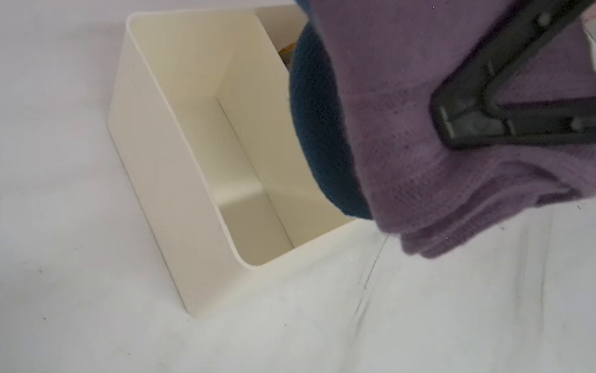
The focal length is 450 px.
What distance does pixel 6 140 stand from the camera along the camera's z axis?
0.209m

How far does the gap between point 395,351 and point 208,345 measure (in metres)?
0.112

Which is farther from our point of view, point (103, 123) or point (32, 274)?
point (103, 123)

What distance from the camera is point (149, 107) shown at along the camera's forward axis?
0.191 meters

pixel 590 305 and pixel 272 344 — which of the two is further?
pixel 590 305

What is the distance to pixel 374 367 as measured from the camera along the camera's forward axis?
251 mm

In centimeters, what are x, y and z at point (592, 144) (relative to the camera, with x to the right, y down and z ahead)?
(8.2, -1.0, 13.8)

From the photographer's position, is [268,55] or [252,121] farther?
[252,121]

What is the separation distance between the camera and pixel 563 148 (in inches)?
5.30

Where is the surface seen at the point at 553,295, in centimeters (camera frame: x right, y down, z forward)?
(18.9, 7.8, 35.7)

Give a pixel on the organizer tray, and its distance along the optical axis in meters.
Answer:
[167,167], 0.190 meters

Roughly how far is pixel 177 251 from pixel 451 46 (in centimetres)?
14.1

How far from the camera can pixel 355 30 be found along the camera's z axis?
12.0 cm

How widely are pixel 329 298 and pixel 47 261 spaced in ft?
0.485

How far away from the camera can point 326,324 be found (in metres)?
0.250

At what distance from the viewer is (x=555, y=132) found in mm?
126

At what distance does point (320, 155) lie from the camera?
147 millimetres

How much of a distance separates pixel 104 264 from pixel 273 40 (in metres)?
0.141
